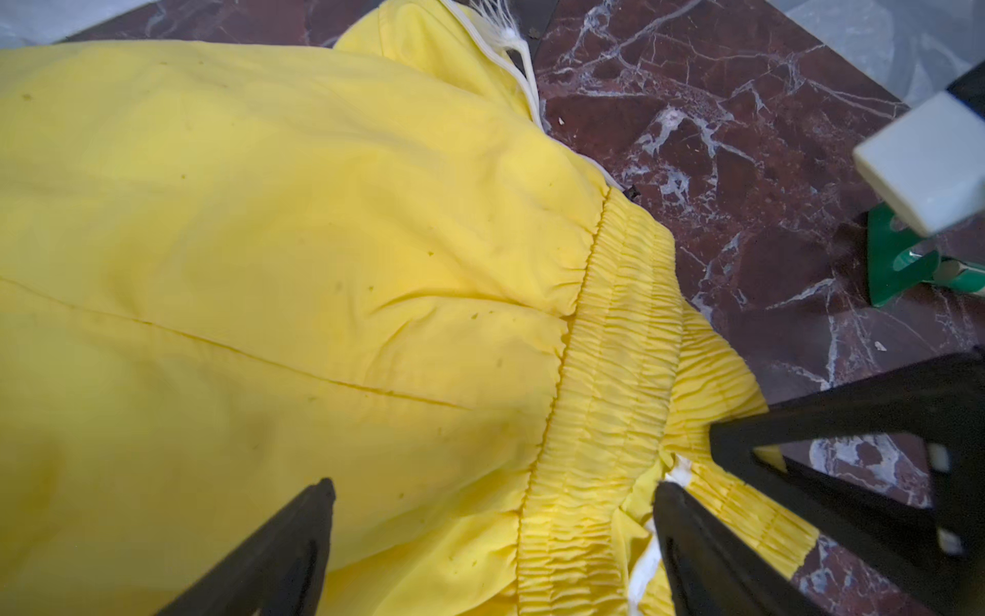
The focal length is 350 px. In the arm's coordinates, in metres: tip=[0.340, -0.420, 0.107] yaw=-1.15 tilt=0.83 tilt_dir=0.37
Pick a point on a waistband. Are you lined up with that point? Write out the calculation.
Waistband: pixel (613, 346)
Going straight down, the gripper lands at: (483, 483)
Gap right in the picture: about 0.056 m
Gap up in the picture: about 0.052 m
Picture right, in the arm's axes = (cos(yaw), sin(yaw)) = (cos(-1.15), sin(-1.15)) = (0.408, -0.913)
Picture up, in the arm's axes = (-sin(yaw), cos(yaw)) = (0.913, 0.408)
Move = gap right * picture right + gap up * picture up = 0.056 * (0.408, -0.913) + 0.052 * (0.913, 0.408) = (0.070, -0.030) m
New position = tip + move = (0.340, -0.420) + (0.070, -0.030) = (0.410, -0.450) m
Distance to move = sqrt(0.070^2 + (-0.030)^2) = 0.076 m
Lined up (within 0.02 m)? 0.076 >= 0.02, so no
